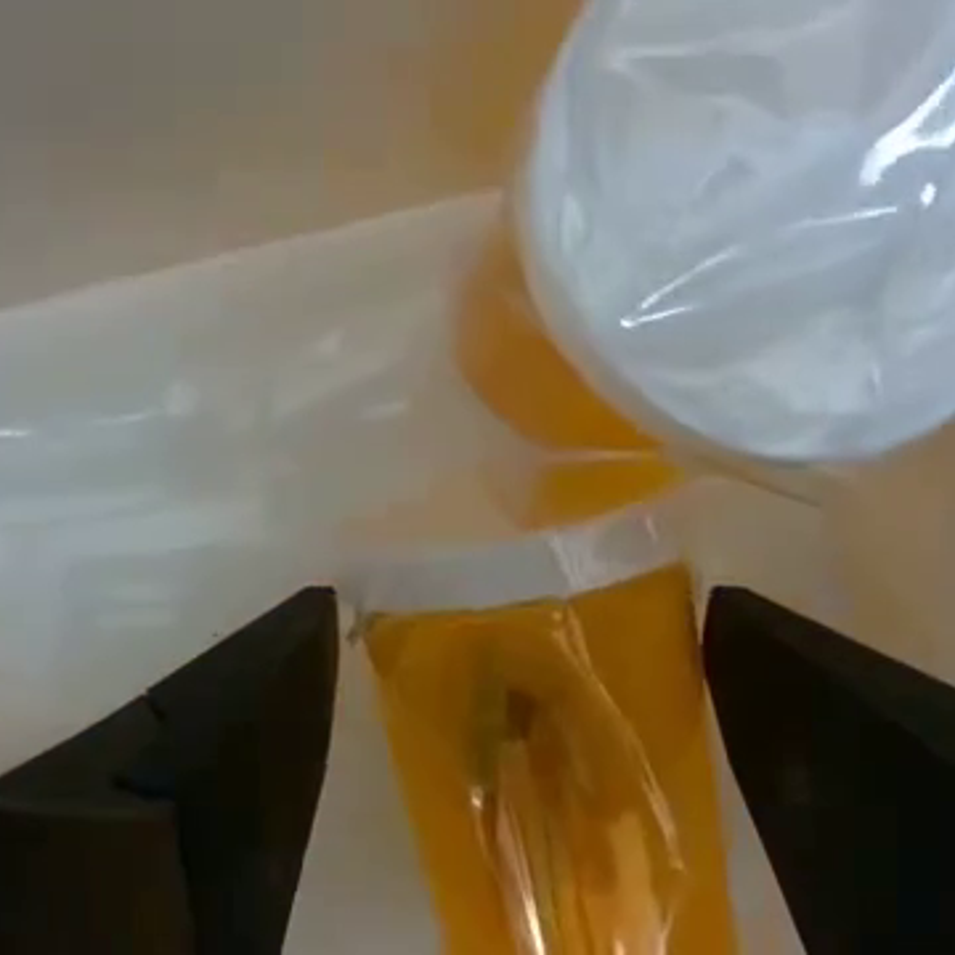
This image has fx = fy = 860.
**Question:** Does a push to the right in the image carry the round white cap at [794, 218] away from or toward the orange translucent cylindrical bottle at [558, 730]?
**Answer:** away from

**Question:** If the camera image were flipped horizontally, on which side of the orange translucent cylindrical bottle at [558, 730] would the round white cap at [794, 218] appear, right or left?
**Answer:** left

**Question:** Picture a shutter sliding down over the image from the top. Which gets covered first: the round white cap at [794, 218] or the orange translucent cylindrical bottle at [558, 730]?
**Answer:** the round white cap

